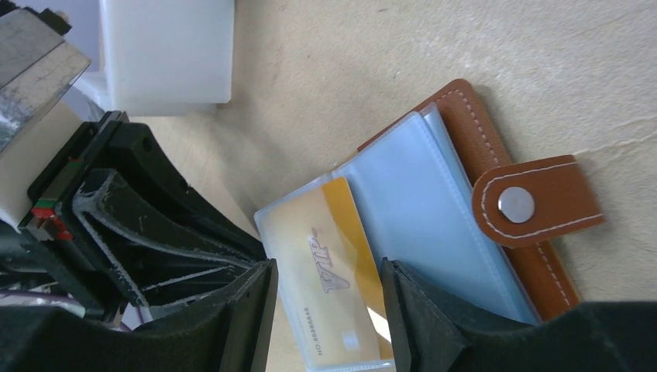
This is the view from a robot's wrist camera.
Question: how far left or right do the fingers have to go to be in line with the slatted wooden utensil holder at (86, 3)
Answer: I can't see the slatted wooden utensil holder here.

Question: I need the distance from the fingertips to the brown leather card holder at (459, 99).
Answer: 3.1 inches

